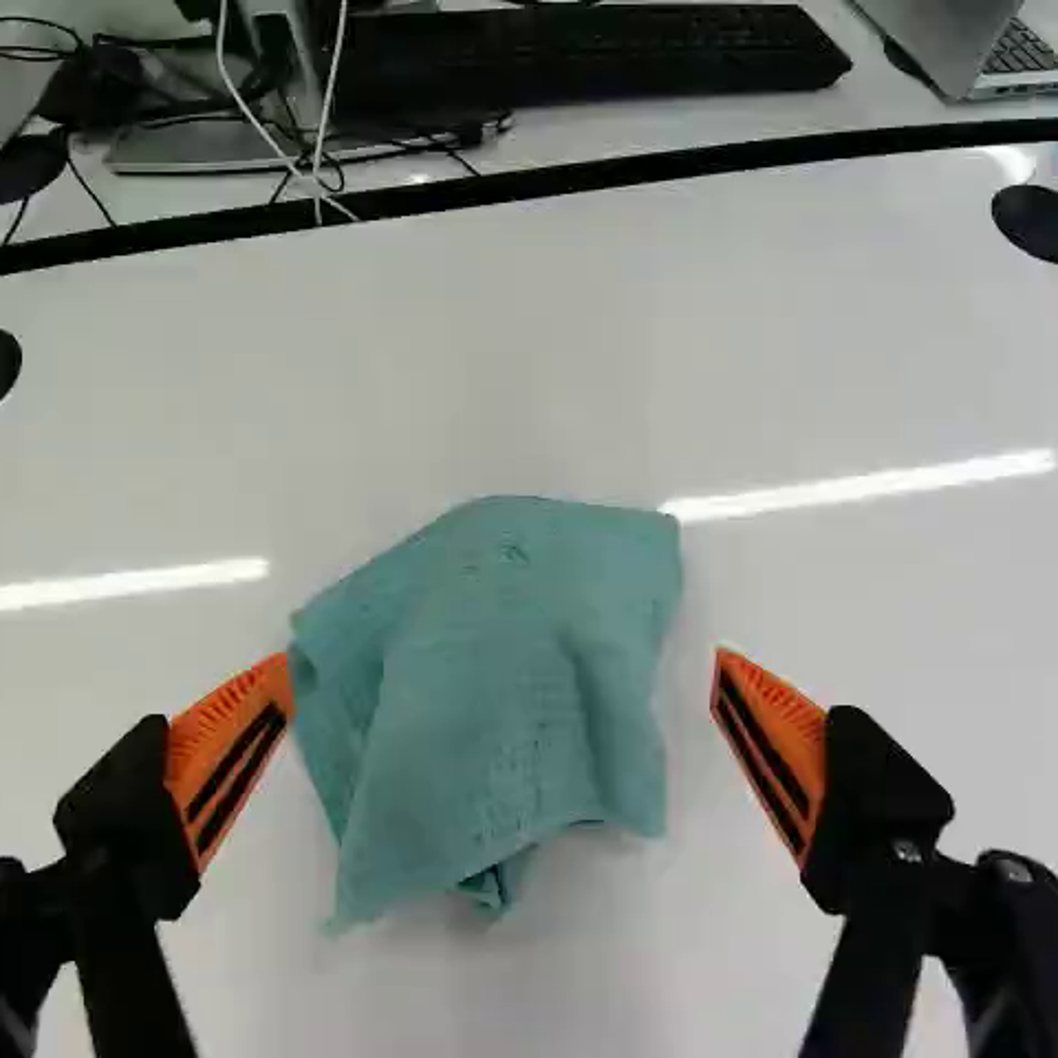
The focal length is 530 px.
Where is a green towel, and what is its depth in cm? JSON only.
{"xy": [494, 682], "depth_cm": 23.5}
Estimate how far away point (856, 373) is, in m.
0.348
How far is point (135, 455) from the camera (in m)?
0.342
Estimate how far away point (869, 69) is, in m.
0.458
